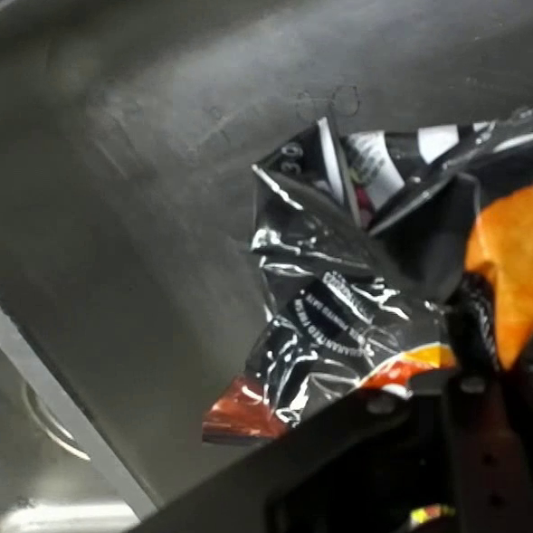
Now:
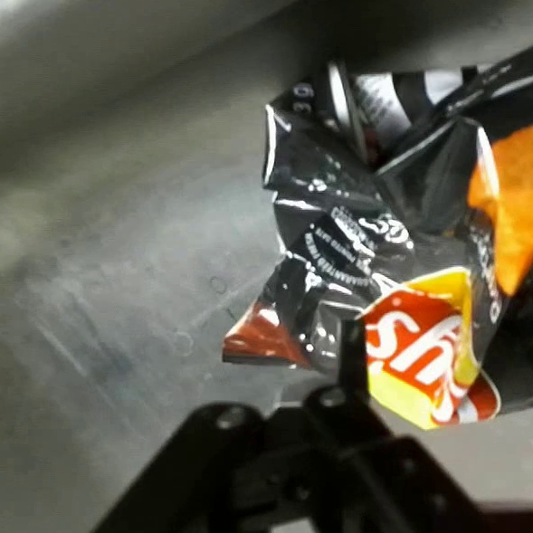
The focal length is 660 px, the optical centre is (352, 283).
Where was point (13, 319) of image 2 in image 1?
[78, 134]
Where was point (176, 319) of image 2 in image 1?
[188, 139]
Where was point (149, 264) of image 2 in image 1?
[169, 98]
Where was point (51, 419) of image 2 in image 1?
[105, 204]
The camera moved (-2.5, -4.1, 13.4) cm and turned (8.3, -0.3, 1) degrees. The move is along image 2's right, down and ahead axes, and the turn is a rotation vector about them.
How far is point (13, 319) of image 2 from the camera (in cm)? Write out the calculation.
Match in image 1: (78, 134)
Lens distortion: small
Without the rotation = (78, 134) rotated by (-8.3, 0.3, -1) degrees = (86, 237)
Shift in y = 237 - 319 = -82 px
Pixels from centre = 237 - 283 = -46 px
Depth = (focal length * move down - pixels from centre * move ahead) / shift = (660 * (-4.1) - (-46) * 13.4) / (-82) = (-2706 - (-616.4)) / (-82) = -2089.6 / (-82) = 25.5 cm
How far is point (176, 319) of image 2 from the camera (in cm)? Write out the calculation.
Match in image 1: (188, 139)
Lens distortion: small
Without the rotation = (188, 139) rotated by (-8.3, 0.3, -1) degrees = (193, 240)
Shift in y = 240 - 319 = -79 px
Pixels from centre = 240 - 283 = -43 px
Depth = (focal length * move down - pixels from centre * move ahead) / shift = (660 * (-4.1) - (-43) * 13.4) / (-79) = (-2706 - (-576.2)) / (-79) = -2129.8 / (-79) = 27.0 cm
